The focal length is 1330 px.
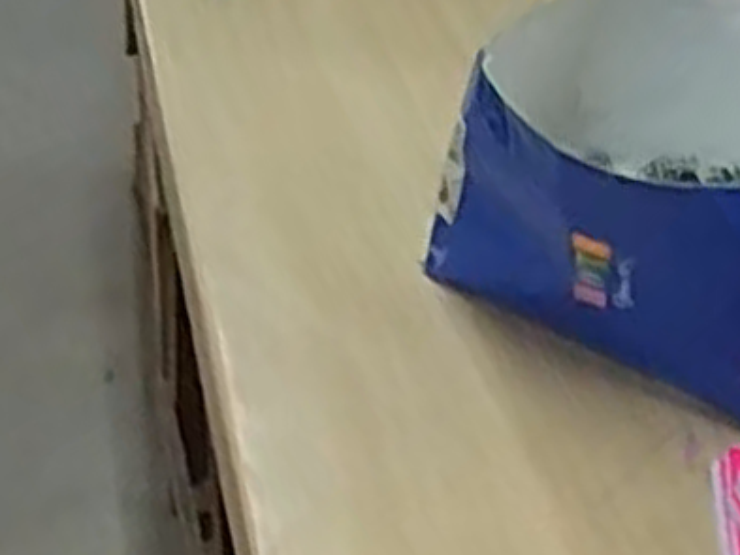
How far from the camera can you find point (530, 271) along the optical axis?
26.18 inches

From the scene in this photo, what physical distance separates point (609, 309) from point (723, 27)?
23.2cm

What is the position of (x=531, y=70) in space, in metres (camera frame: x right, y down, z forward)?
(0.095, -0.121, 0.781)

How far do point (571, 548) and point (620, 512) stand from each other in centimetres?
3.8

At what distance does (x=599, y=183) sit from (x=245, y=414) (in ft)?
0.68

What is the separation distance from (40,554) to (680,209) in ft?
4.82

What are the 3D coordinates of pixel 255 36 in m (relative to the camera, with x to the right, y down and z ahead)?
(-0.089, -0.186, 1.039)

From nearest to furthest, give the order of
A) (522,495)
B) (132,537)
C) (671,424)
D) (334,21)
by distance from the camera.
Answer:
(522,495)
(671,424)
(334,21)
(132,537)

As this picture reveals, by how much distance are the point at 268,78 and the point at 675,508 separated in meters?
0.53

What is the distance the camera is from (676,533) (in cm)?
58.6

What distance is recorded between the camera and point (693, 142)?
31.70 inches

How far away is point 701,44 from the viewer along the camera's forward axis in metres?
0.79

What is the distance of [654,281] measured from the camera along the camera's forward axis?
0.61 meters

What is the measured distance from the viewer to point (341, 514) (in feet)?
1.89

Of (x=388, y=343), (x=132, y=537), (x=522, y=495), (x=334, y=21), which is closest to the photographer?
(x=522, y=495)

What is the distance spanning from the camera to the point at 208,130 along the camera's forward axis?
0.91 meters

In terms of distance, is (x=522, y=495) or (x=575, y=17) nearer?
(x=522, y=495)

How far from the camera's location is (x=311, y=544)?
56.3 cm

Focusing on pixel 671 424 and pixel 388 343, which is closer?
pixel 671 424

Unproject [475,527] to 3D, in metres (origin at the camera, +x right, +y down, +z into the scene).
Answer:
(0.046, 0.108, 0.567)

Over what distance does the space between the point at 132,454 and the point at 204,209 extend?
1.32 meters

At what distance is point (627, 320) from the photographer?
63.7 centimetres

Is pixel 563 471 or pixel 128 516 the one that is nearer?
pixel 563 471
